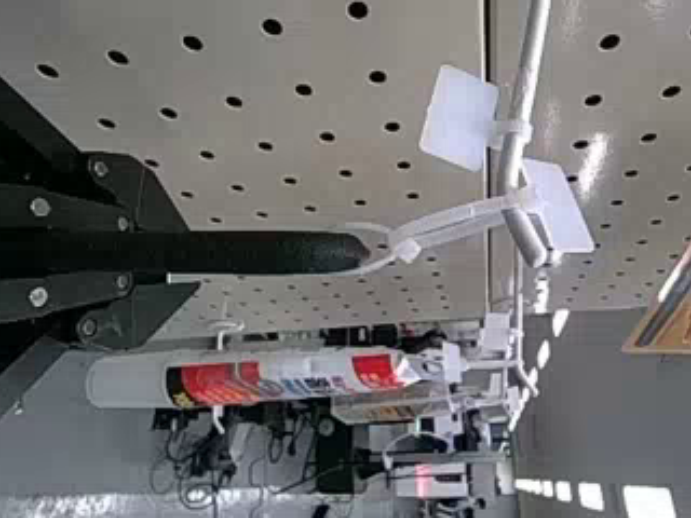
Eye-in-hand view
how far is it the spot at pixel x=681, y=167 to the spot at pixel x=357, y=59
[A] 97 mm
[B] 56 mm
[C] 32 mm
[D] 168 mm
[D] 168 mm
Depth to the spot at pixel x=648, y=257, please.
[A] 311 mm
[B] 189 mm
[A] 311 mm
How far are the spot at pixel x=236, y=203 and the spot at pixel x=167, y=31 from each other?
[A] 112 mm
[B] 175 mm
[A] 112 mm
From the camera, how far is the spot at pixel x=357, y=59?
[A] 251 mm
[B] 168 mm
[B] 168 mm
